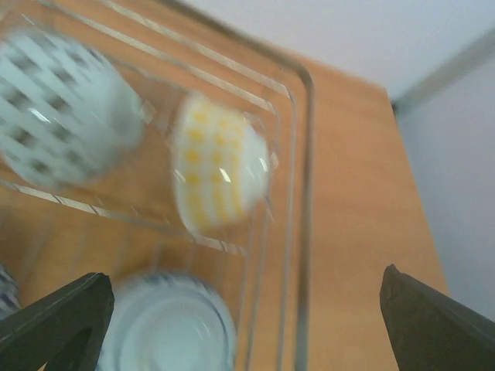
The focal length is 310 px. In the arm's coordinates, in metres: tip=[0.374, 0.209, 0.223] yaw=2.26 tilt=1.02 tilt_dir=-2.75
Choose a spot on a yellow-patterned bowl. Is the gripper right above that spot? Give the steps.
Yellow-patterned bowl: at (220, 154)
Going straight down, the gripper lands at: (162, 319)
Offset right in the picture ≈ 0.020 m
Offset up in the picture ≈ 0.109 m
Picture right, in the arm's axes = (cos(yaw), sin(yaw)) = (cos(2.26), sin(2.26)) = (-0.636, 0.772)
Picture up, in the arm's axes = (-sin(yaw), cos(yaw)) = (-0.772, -0.636)
Move = offset right · picture right + offset up · picture up = 0.020 · (-0.636, 0.772) + 0.109 · (-0.772, -0.636) = (-0.097, -0.054) m
New position = tip + move = (0.374, 0.209) + (-0.097, -0.054) = (0.277, 0.155) m
Length of the move = √((-0.097)² + (-0.054)²) = 0.111 m
Lined up (within 0.02 m)? 0.111 ≥ 0.02, so no
